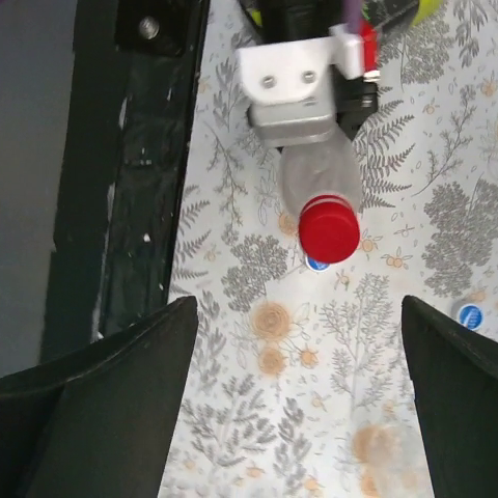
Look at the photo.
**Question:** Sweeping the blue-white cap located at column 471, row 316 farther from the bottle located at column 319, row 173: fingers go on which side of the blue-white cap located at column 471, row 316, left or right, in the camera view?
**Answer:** left

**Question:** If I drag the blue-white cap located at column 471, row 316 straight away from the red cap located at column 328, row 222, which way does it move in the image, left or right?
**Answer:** right

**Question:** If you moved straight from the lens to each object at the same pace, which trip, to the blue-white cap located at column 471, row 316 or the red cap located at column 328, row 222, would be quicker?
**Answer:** the red cap

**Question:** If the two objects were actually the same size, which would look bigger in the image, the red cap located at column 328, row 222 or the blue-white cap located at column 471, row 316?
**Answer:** the red cap

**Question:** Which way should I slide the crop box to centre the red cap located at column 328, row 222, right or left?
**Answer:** right

